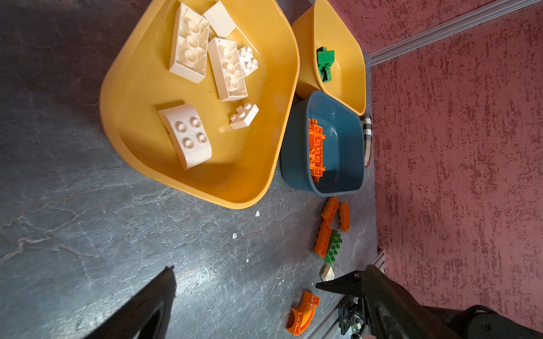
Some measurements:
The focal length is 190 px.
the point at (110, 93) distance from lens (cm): 11.9
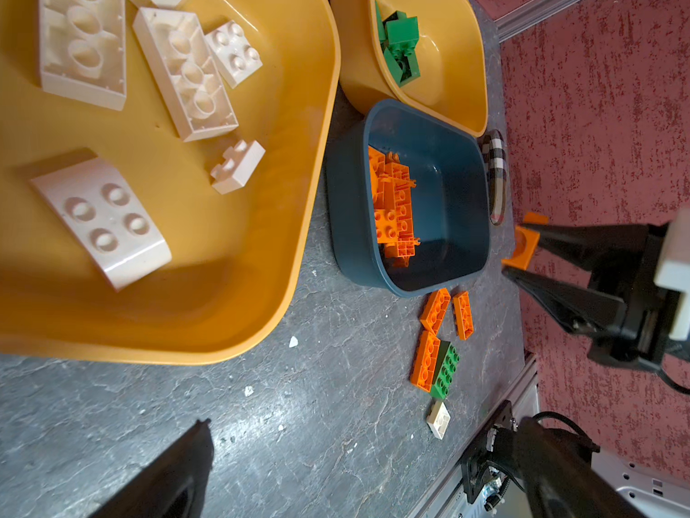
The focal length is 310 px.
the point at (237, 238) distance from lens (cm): 22.8
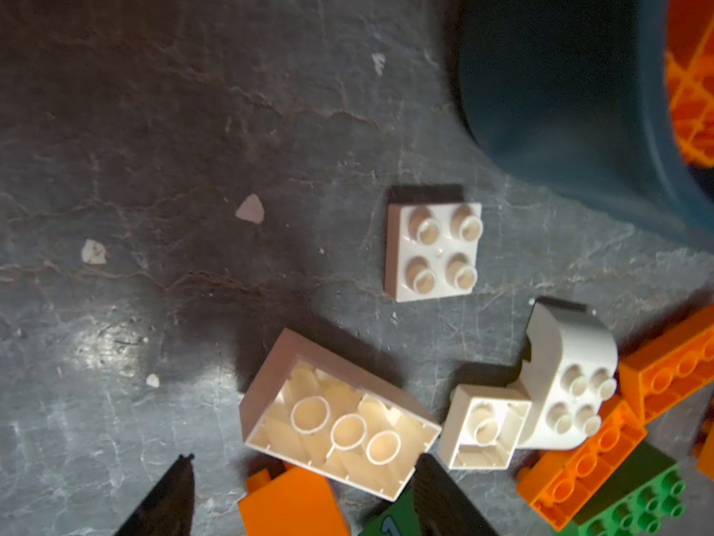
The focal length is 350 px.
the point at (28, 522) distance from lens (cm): 10.4
